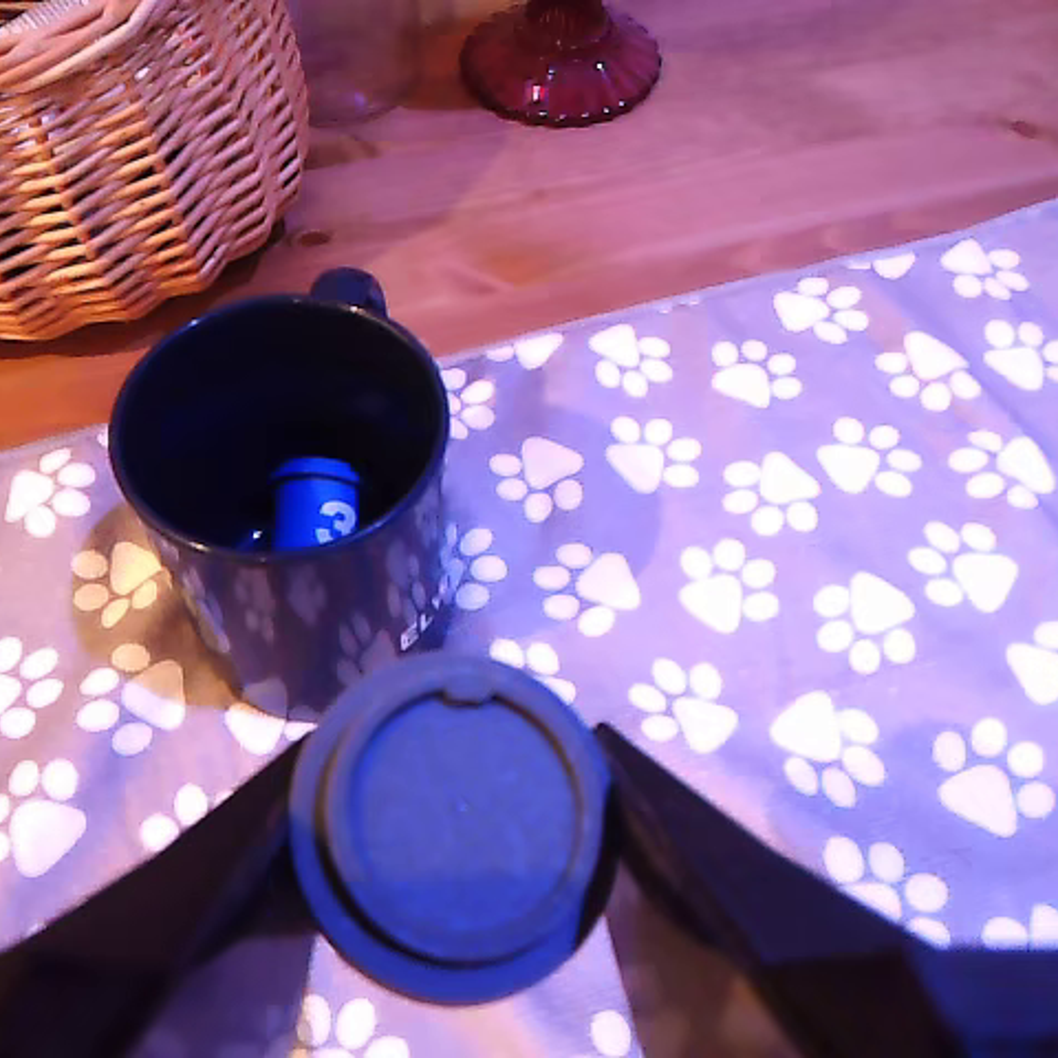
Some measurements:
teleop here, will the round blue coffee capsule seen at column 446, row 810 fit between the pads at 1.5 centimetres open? no
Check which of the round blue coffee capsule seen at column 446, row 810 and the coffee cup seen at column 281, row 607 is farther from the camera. the coffee cup
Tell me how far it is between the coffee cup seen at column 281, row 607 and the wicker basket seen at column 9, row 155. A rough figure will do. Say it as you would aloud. seventeen centimetres
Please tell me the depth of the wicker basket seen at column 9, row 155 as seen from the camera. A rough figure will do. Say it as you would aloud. thirty centimetres
